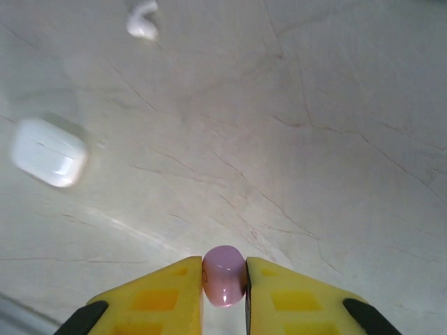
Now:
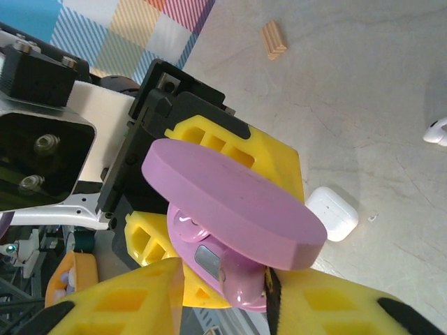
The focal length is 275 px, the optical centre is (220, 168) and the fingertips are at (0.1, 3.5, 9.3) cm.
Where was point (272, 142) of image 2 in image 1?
out of view
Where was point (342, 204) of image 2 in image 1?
[62, 136]
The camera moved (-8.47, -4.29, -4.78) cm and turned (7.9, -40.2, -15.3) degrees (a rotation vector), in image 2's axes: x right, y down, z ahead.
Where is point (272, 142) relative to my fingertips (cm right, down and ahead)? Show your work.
Match in image 1: out of view, so can't triangulate
Depth by eye ~ 10.6 cm
Right of the camera = (x - centre x) * depth / focal length = (272 - 220) * 10.6 / 275 = 2.0 cm
Down from the camera = (y - centre y) * depth / focal length = (142 - 168) * 10.6 / 275 = -1.0 cm
Offset = (right, down, depth) - fingertips = (2.0, -1.0, 10.6) - (0.1, 3.5, 9.3) = (1.9, -4.5, 1.3) cm
Between the fingers? no
